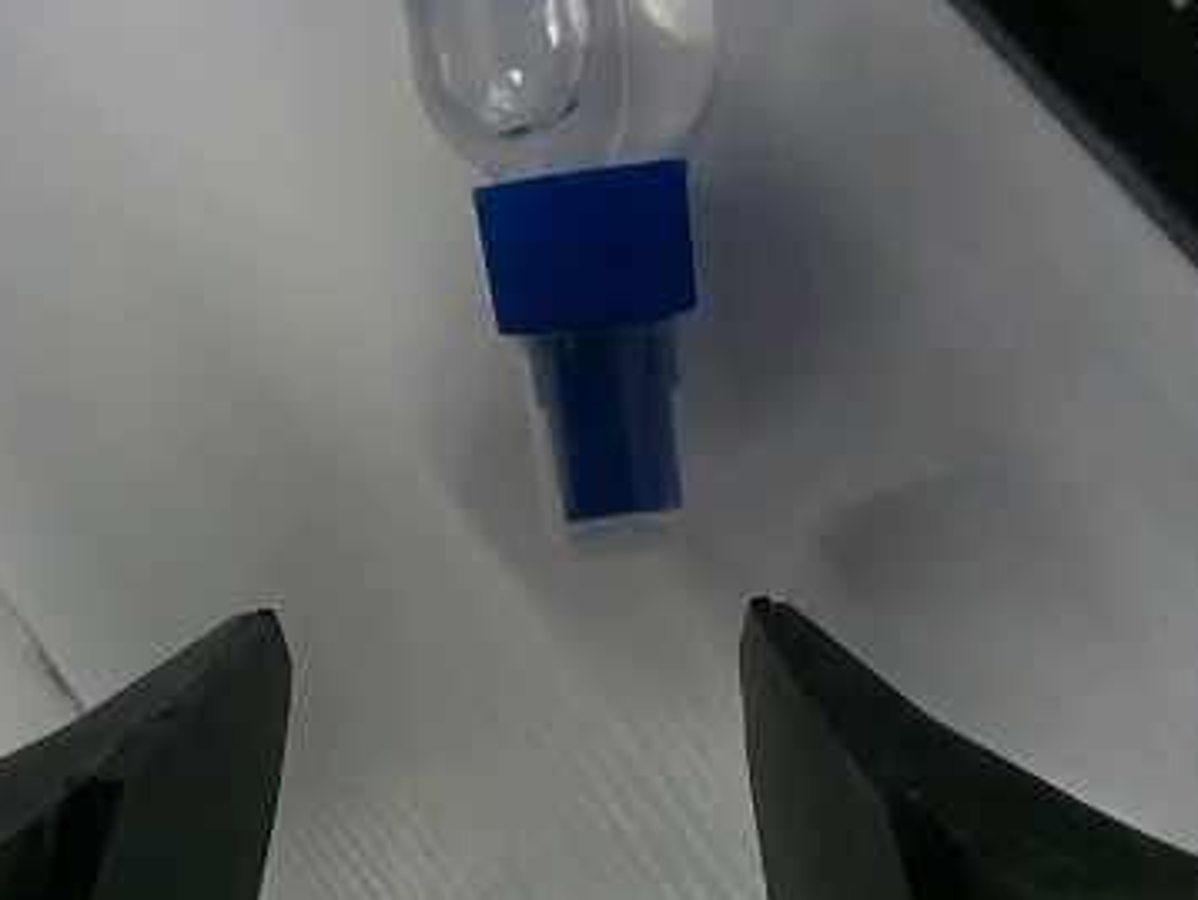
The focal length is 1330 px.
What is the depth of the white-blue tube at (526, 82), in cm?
13.4
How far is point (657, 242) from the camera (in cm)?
13.5
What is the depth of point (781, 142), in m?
0.146
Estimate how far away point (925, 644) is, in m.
0.153
